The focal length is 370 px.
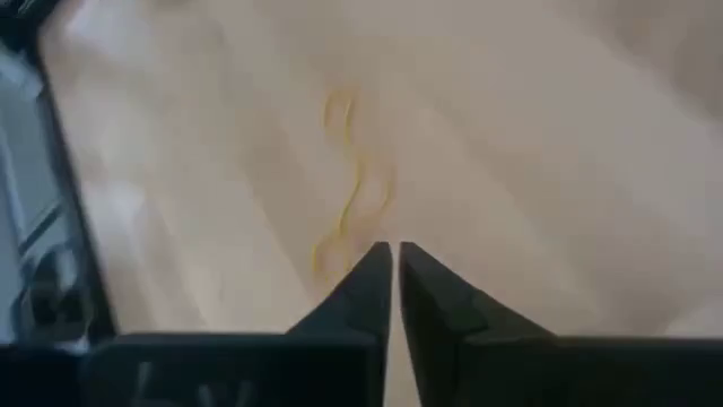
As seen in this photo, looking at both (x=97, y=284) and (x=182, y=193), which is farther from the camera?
(x=97, y=284)

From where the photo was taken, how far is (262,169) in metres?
0.28

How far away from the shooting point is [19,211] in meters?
0.42

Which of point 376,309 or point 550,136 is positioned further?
point 550,136

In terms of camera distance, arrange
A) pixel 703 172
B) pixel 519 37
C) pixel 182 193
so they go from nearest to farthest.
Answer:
pixel 703 172 < pixel 519 37 < pixel 182 193

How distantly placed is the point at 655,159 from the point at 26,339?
43.9cm

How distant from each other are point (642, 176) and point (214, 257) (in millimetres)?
283

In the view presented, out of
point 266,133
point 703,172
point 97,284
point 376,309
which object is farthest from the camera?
point 97,284

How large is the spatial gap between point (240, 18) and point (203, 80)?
6.4 centimetres

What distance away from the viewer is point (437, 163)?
0.739ft

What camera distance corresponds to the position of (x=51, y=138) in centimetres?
42.8

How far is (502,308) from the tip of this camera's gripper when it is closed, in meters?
0.04

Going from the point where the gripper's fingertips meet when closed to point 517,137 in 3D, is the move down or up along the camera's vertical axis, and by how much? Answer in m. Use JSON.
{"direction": "up", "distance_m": 0.055}

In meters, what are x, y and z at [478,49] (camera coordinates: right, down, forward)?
(0.074, -0.095, 0.227)

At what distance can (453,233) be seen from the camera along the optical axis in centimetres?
21.4

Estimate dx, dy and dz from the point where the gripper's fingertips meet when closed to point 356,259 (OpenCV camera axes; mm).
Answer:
(-13, 19, 128)

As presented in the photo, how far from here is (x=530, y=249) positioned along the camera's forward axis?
0.639 feet

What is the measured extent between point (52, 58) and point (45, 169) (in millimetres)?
164

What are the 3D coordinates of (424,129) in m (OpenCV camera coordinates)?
(0.041, -0.046, 0.233)

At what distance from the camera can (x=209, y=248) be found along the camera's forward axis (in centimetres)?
29.3

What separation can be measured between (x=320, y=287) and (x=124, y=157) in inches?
10.30

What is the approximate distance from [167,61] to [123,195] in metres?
0.14

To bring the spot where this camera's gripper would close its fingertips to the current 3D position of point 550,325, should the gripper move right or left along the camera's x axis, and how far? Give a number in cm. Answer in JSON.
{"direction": "right", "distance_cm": 8.6}

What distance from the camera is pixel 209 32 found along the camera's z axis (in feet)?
1.12

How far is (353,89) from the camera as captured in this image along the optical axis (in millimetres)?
262

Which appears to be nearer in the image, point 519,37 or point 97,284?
point 519,37

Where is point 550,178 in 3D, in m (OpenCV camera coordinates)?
(0.103, -0.013, 0.197)
